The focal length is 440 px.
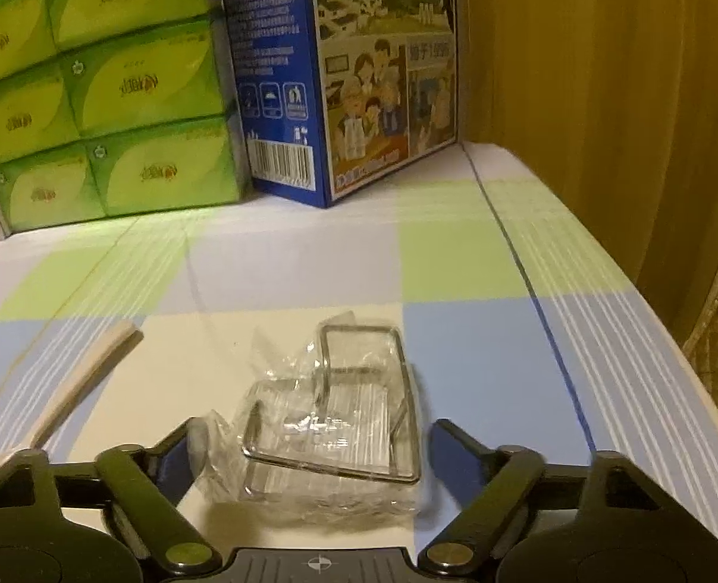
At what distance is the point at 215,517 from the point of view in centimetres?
13.4

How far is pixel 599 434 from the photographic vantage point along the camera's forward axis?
0.157 meters

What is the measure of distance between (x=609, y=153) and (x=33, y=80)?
60.9cm

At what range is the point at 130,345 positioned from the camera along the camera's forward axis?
21.1 centimetres

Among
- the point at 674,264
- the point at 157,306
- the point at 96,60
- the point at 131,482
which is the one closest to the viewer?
the point at 131,482

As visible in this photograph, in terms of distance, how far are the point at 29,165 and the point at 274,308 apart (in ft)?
0.955

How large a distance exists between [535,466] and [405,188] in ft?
0.984

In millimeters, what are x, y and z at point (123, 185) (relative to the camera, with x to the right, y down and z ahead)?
(-196, -93, 330)

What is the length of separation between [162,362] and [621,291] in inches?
10.22

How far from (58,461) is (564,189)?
55.0 centimetres

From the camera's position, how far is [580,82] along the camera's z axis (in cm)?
41.8

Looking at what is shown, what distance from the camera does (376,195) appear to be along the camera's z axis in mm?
350

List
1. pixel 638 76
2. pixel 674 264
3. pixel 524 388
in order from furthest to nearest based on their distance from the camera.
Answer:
1. pixel 674 264
2. pixel 638 76
3. pixel 524 388

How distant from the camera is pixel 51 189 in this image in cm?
32.7

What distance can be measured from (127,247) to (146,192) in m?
0.059

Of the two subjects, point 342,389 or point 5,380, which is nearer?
point 342,389

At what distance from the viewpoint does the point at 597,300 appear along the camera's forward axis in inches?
9.01

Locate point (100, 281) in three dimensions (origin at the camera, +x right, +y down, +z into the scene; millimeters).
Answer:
(-174, -9, 264)

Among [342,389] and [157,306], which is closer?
[342,389]

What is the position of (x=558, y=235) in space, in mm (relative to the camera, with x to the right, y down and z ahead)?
(140, -40, 289)

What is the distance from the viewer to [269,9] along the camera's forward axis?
26.1 centimetres

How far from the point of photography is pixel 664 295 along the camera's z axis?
0.604 meters

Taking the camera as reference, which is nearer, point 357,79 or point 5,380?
point 5,380
